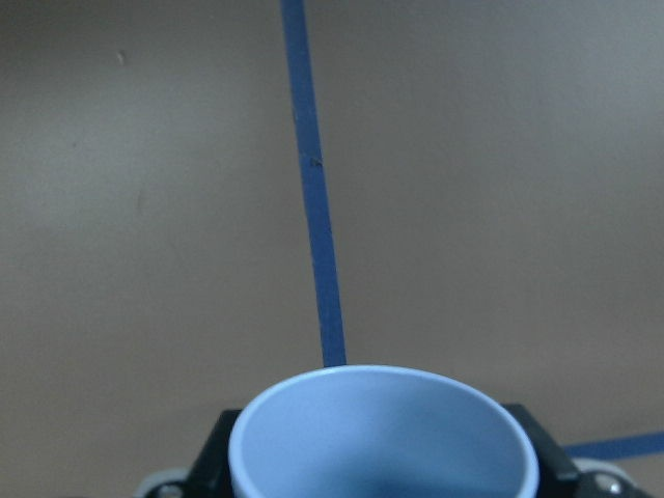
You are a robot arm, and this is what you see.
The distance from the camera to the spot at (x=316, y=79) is 8.3 in.
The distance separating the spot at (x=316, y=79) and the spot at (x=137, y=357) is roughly 5.6 in.
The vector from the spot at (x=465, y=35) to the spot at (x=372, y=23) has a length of 1.7 in.
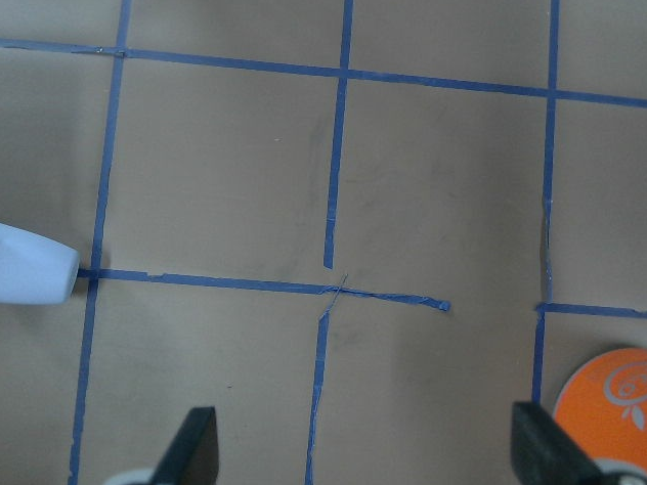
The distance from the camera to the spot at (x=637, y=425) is 15.8 in.
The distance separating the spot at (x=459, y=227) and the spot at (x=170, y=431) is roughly 14.8 in.
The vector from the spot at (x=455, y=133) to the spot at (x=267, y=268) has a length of 10.0 in.
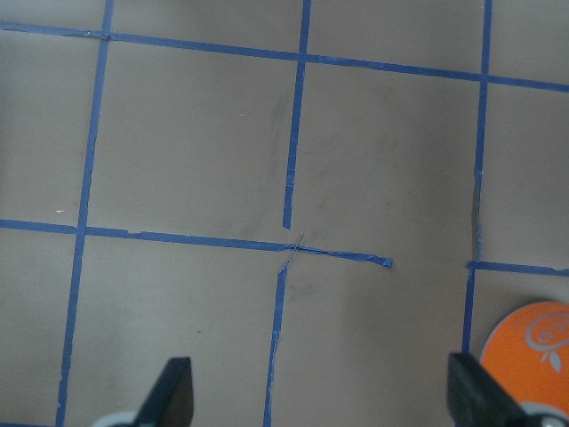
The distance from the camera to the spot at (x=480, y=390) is 4.7 in.
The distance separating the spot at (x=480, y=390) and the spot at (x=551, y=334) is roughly 15.8 in.
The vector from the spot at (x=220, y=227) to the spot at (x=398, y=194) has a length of 8.8 in.
